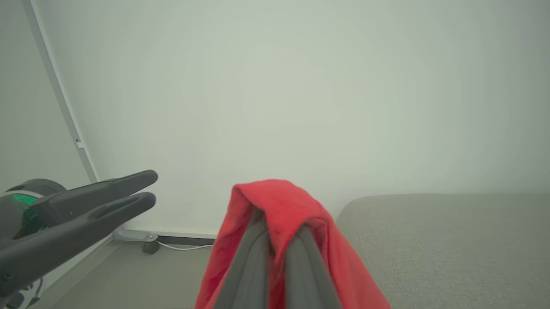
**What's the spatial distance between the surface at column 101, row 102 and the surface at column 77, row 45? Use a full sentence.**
As the crow flies, the surface at column 101, row 102 to the surface at column 77, row 45 is 196 mm.

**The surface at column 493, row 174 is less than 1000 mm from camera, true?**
Yes

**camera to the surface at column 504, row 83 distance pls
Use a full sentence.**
From the lens, the surface at column 504, row 83 is about 538 mm away.

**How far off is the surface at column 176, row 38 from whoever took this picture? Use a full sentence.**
The surface at column 176, row 38 has a depth from the camera of 643 mm.

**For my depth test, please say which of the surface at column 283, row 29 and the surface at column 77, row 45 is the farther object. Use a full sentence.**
Given the surface at column 283, row 29 and the surface at column 77, row 45, the farther one from the lens is the surface at column 77, row 45.

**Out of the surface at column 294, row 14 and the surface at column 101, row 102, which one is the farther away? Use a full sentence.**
Ranking the surface at column 294, row 14 and the surface at column 101, row 102 by depth, the farther comes out as the surface at column 101, row 102.

